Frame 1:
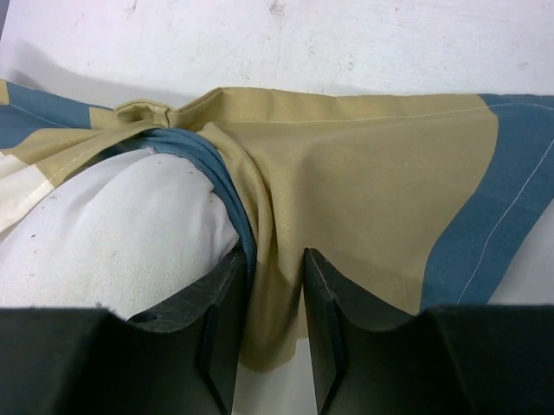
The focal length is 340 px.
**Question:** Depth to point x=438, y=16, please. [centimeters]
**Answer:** 23.4

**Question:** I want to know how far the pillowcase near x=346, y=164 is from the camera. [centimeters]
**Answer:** 19.2

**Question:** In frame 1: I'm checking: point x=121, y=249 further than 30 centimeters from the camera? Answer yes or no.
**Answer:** no

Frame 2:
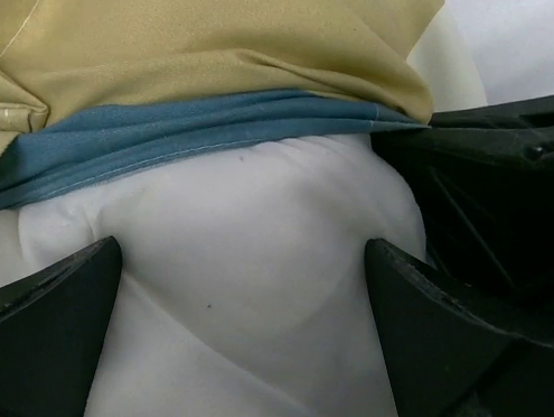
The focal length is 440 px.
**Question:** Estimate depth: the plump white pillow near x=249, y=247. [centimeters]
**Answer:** 13.6

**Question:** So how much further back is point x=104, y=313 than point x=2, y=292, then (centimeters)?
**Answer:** 3.7

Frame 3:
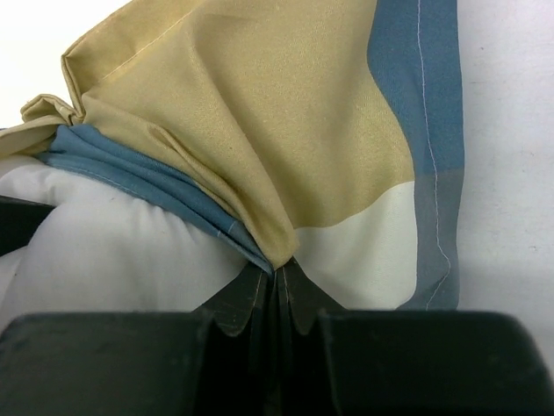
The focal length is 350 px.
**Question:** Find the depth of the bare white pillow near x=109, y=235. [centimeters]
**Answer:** 13.9

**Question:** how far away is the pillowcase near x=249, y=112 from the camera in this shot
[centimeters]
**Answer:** 14.9

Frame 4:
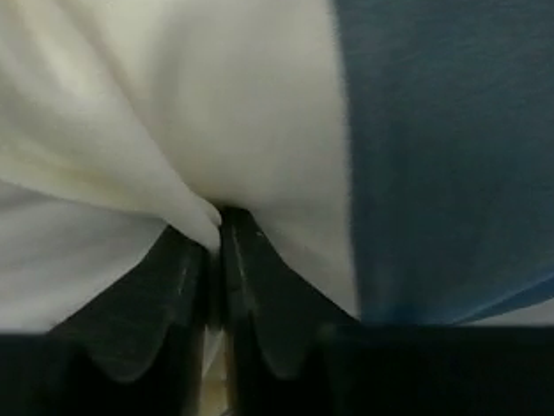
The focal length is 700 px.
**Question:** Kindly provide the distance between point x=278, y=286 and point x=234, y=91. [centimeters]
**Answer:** 6.1

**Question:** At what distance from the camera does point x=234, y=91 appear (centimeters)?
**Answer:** 14.5

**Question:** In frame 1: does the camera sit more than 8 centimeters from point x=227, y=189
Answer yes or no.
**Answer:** yes

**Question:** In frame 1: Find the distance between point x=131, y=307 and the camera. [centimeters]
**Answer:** 13.2

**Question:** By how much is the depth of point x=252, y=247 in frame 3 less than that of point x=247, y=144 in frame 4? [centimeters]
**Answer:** 2.6

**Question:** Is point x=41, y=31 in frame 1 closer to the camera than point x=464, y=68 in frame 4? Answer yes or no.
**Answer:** no

